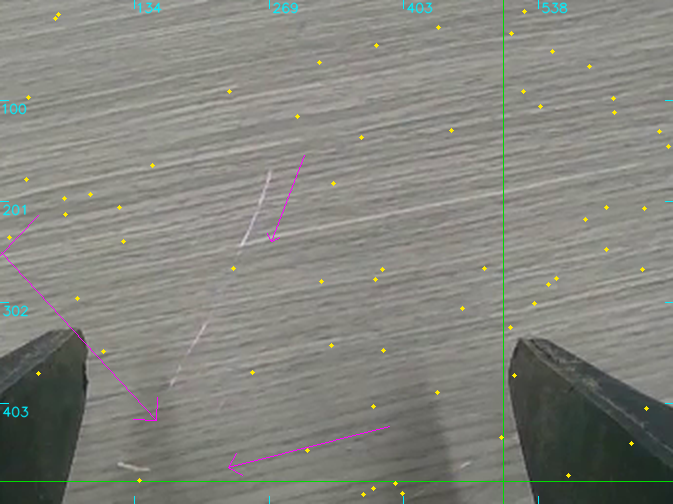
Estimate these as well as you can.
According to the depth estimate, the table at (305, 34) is 26.1 cm from the camera.
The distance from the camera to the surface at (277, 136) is 24.0 cm.
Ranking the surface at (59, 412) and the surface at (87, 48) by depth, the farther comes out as the surface at (87, 48).
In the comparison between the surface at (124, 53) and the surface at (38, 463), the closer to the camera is the surface at (38, 463).
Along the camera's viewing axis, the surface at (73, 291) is 21.2 cm out.
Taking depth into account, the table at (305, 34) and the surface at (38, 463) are 17.8 cm apart.
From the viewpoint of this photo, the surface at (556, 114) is 24.7 cm away.
